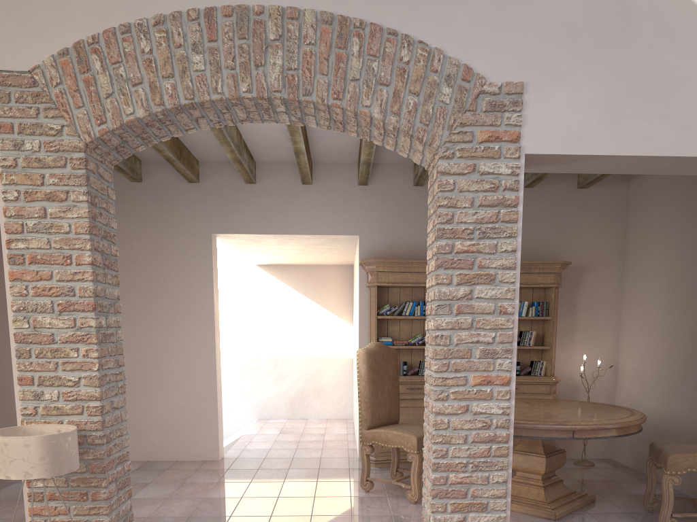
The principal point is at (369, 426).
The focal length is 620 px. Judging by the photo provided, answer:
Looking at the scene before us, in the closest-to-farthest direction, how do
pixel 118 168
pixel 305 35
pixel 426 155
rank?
pixel 305 35 → pixel 426 155 → pixel 118 168

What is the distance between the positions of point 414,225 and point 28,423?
4045 millimetres

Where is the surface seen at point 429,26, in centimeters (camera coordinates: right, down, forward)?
(30, -198, 306)

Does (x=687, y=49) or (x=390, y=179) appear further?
(x=390, y=179)

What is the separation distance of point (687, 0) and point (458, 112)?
127 cm

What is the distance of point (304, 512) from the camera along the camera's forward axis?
4.53m

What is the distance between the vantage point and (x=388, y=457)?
239 inches

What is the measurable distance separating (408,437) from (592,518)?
1.45m

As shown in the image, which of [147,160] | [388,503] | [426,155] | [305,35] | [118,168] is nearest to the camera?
[305,35]

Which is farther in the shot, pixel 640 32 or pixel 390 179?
pixel 390 179

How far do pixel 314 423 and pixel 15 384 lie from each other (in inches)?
221

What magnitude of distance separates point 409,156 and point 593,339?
3.51 m

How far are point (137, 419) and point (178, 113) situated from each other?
3.67 m

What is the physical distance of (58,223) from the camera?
10.2 feet

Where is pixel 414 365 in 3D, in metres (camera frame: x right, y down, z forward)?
(0.45, -0.61, 6.19)

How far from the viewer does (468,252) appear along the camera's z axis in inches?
127

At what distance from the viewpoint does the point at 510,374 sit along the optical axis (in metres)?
3.35

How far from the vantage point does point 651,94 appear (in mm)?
3159

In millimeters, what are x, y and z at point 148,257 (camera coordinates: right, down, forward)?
(-2130, -1627, 5955)

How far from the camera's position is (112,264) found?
344 centimetres

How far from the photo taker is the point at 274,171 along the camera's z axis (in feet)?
19.3

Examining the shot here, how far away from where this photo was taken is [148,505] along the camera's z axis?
15.4 ft

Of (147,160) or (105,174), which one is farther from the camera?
(147,160)
